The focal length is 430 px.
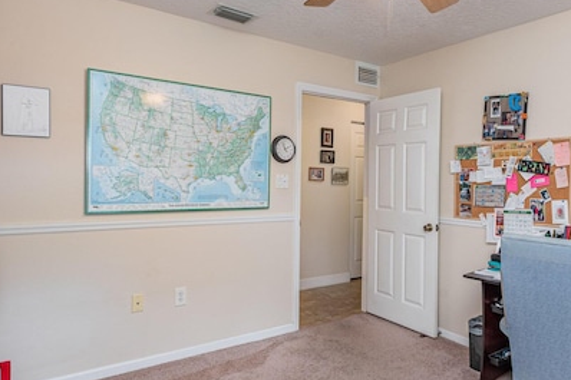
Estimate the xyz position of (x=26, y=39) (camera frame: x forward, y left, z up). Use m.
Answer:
(2.61, 1.47, 0.87)

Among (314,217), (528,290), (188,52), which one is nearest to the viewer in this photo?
(528,290)

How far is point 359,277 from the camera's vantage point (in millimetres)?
5345

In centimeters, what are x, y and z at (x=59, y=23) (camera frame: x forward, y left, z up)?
(269, 133, 100)

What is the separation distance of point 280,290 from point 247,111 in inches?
58.2

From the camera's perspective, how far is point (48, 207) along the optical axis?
8.89 feet

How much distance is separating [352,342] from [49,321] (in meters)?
2.05

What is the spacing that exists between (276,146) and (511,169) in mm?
1790

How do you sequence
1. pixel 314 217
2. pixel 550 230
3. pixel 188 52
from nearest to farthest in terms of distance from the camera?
pixel 550 230 < pixel 188 52 < pixel 314 217

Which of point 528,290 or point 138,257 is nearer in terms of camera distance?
point 528,290

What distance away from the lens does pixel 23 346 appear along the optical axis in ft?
8.70

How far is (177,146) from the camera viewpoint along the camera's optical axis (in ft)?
10.0

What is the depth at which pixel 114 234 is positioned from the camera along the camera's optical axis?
2900 millimetres

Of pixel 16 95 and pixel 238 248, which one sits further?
pixel 238 248

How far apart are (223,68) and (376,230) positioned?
195 centimetres

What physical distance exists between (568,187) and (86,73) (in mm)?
3125

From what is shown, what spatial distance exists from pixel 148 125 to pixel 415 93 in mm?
2087

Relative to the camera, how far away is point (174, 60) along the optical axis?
3.05 meters

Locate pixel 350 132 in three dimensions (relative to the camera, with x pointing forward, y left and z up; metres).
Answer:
(5.22, -0.83, 0.72)

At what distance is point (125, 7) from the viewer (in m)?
2.87

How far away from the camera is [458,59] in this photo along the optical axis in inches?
129

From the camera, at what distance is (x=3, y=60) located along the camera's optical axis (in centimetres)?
256

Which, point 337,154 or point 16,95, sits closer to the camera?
point 16,95
